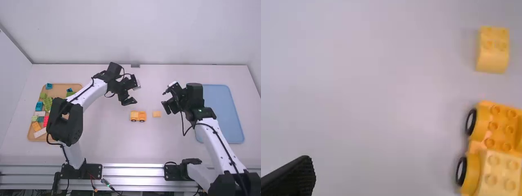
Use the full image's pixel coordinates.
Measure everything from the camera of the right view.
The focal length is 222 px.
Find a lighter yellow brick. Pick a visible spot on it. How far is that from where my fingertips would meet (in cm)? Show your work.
Where the fingertips would meet: pixel (420, 166), depth ≈ 9.5 cm
Lighter yellow brick: pixel (498, 178), depth ≈ 18.5 cm
Forward = object depth - fingertip depth = 18.5 - 9.5 = 9.0 cm
Right of the fingertips ≈ 6.6 cm
Down from the fingertips ≈ 4.3 cm
Total distance = √(forward² + right² + down²) = √(9.0² + 6.6² + 4.3²) = 12.0 cm
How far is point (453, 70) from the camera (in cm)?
25.1
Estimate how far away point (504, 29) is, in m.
0.24
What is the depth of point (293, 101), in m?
0.24
